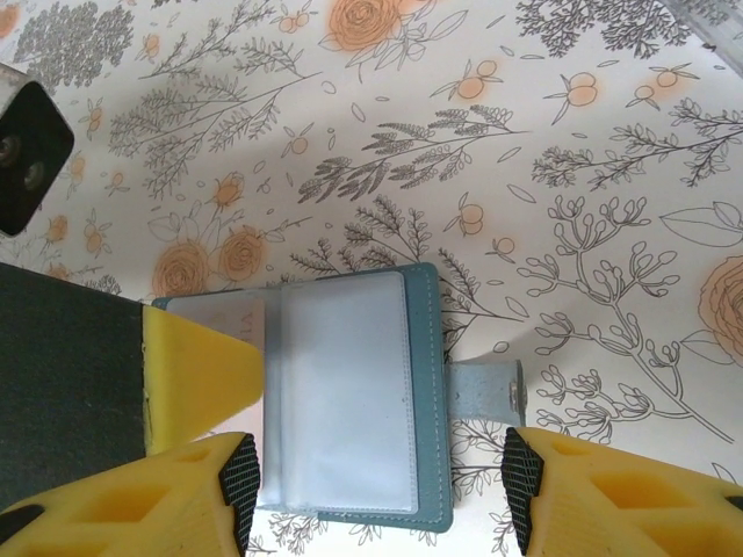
[request] Do you know how far the fingertips are from the card holder at 356,432? In centimeters, please.
[reply] about 9.8cm
